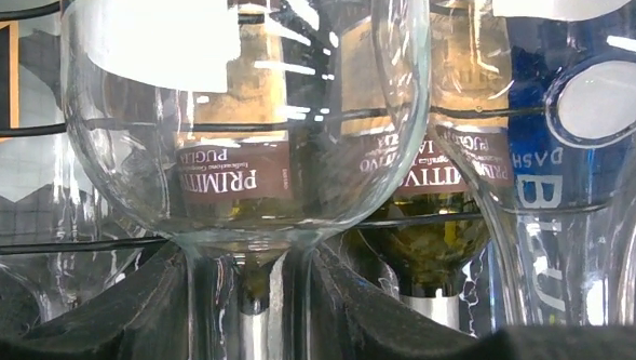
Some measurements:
Looking at this photo, what's the depth of point x=503, y=124? 19.2 centimeters
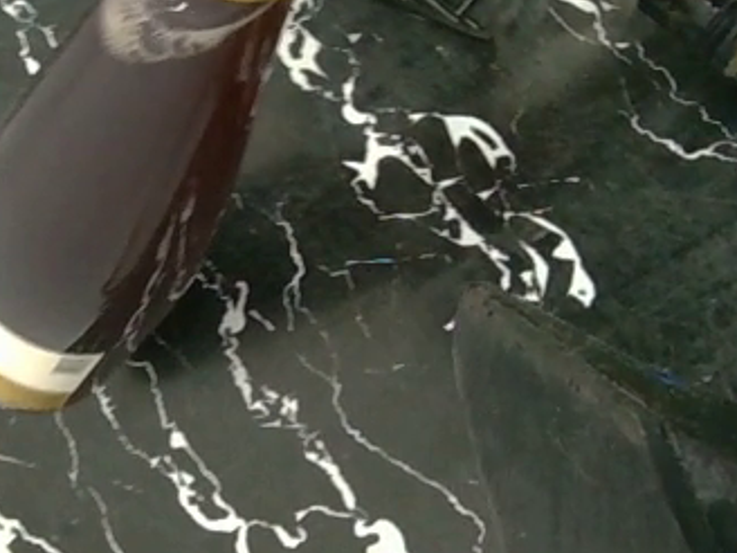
Looking at this photo, what's the depth of point x=174, y=540? 39.8 centimeters
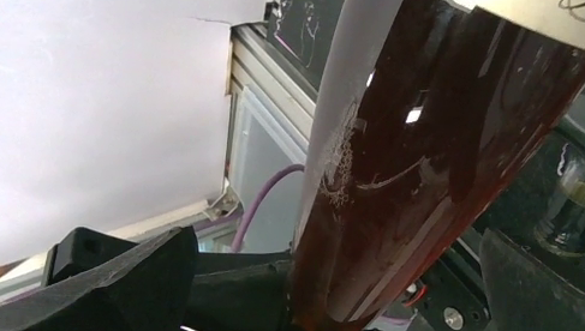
Looking at this photo, what's the depth of point x=581, y=210? 23.9 centimeters
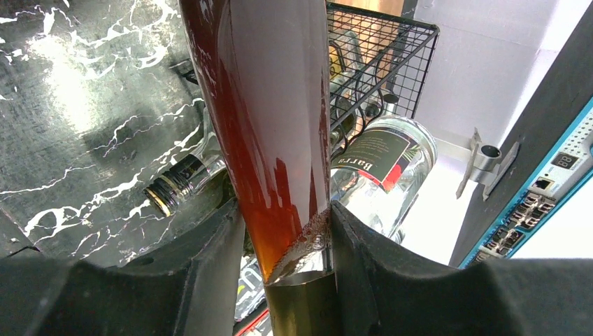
Looking at this photo, what's the depth of point x=298, y=187? 11.5 centimeters
